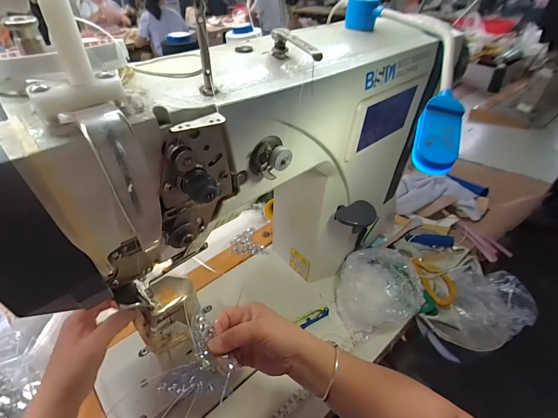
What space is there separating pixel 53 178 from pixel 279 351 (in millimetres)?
270

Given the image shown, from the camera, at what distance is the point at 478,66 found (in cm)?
154.4

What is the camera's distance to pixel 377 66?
330 millimetres

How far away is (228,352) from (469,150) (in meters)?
1.544

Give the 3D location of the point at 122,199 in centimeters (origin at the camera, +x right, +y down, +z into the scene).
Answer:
(-11.4, -0.7, 22.6)

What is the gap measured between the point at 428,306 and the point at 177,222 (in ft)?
1.613

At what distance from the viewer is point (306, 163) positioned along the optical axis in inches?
13.47

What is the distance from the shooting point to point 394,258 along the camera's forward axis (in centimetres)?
54.2

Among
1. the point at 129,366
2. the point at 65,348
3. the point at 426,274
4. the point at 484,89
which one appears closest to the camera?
the point at 65,348

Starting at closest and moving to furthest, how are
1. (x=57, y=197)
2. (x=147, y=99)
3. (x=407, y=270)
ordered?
(x=57, y=197)
(x=147, y=99)
(x=407, y=270)

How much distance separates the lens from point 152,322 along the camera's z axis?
0.359m

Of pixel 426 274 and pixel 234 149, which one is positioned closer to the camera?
pixel 234 149

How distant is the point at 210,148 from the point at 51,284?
0.504ft

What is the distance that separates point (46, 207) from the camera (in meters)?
0.190

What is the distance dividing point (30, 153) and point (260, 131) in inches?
6.37

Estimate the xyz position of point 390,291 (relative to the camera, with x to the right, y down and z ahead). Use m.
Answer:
(0.196, 0.145, 0.549)

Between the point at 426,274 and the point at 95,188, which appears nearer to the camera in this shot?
the point at 95,188

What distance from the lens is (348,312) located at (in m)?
0.530

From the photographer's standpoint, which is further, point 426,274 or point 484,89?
point 484,89

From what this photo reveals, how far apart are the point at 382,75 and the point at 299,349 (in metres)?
0.317

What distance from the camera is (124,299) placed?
325 millimetres

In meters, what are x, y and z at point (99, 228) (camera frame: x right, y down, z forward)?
(-0.130, 0.014, 0.225)

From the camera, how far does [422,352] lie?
60.4 centimetres
